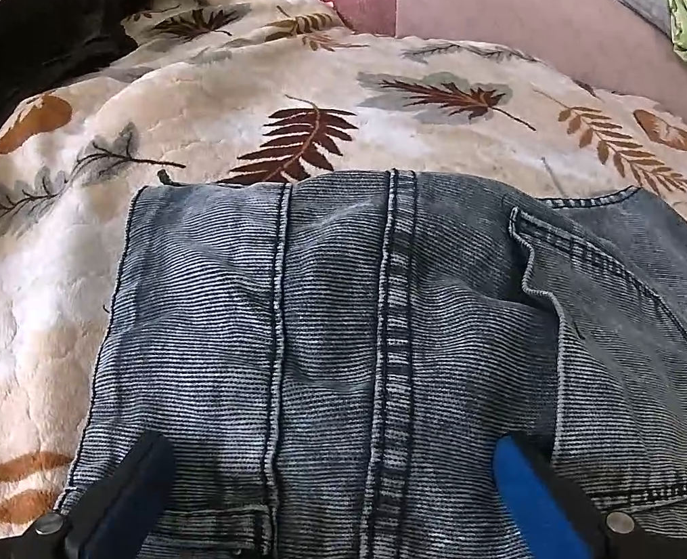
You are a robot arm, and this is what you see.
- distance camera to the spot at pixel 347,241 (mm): 134
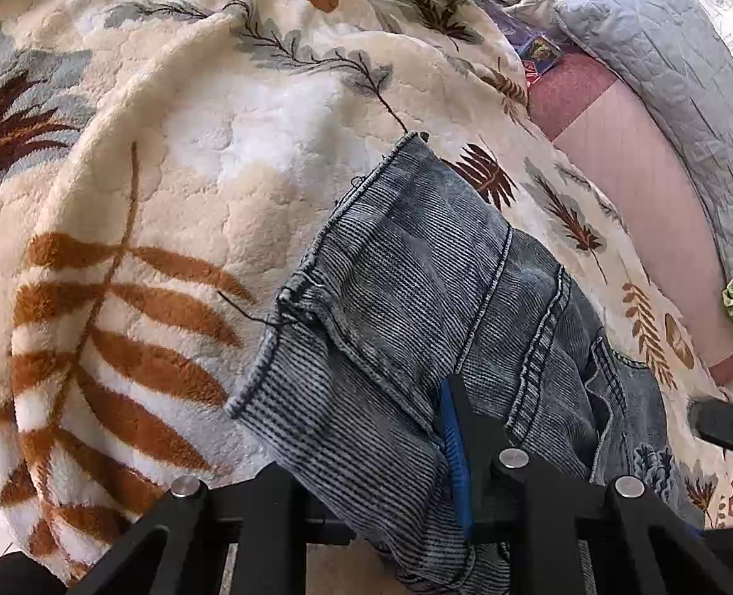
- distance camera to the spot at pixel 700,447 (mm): 357
